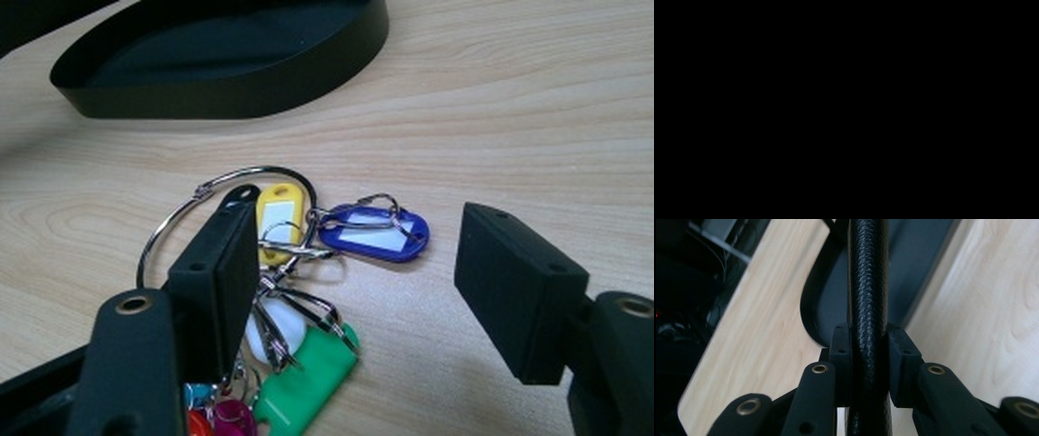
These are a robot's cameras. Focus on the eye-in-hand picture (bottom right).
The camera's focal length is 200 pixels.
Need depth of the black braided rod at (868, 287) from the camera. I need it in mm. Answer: 97 millimeters
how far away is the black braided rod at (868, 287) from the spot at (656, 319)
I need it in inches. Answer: 66.5 inches
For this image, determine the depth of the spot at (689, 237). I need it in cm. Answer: 127.7 centimeters
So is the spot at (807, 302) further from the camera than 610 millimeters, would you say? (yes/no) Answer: no
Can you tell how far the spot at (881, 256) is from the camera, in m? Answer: 0.101 meters
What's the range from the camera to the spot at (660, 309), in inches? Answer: 51.0 inches
